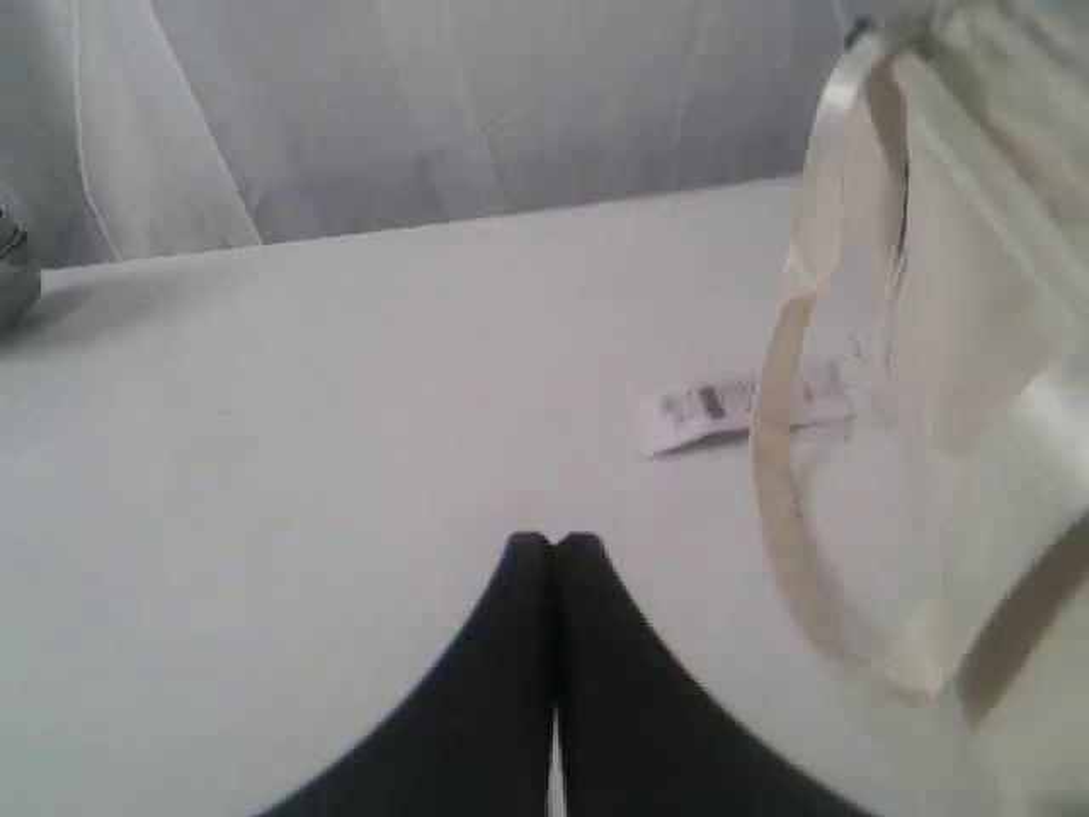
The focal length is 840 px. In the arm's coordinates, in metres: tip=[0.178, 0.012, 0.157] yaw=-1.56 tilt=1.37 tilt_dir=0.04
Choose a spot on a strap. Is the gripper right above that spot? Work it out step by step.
Strap: at (775, 429)
Where the gripper would land: below the picture
Offset right in the picture ≈ 0.086 m
Offset up in the picture ≈ 0.247 m
Picture right, in the arm's axes = (cos(yaw), sin(yaw)) = (cos(-1.56), sin(-1.56)) = (0.011, -1.000)
Picture up, in the arm's axes = (-sin(yaw), cos(yaw)) = (1.000, 0.011)
Move = offset right × picture right + offset up × picture up = 0.086 × (0.011, -1.000) + 0.247 × (1.000, 0.011) = (0.248, -0.083) m
New position = tip + move = (0.178, 0.012) + (0.248, -0.083) = (0.426, -0.071) m
Distance to move = √(0.248² + (-0.083)²) = 0.262 m
Lined up (within 0.02 m)? 0.262 ≥ 0.02, so no
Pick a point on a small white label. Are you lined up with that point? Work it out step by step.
Small white label: at (725, 409)
Where the gripper would land: below the picture
Offset right in the picture ≈ 0.065 m
Offset up in the picture ≈ 0.265 m
Picture right, in the arm's axes = (cos(yaw), sin(yaw)) = (cos(-1.56), sin(-1.56)) = (0.011, -1.000)
Picture up, in the arm's axes = (-sin(yaw), cos(yaw)) = (1.000, 0.011)
Move = offset right × picture right + offset up × picture up = 0.065 × (0.011, -1.000) + 0.265 × (1.000, 0.011) = (0.266, -0.062) m
New position = tip + move = (0.178, 0.012) + (0.266, -0.062) = (0.444, -0.050) m
Distance to move = √(0.266² + (-0.062)²) = 0.273 m
Lined up (within 0.02 m)? 0.273 ≥ 0.02, so no
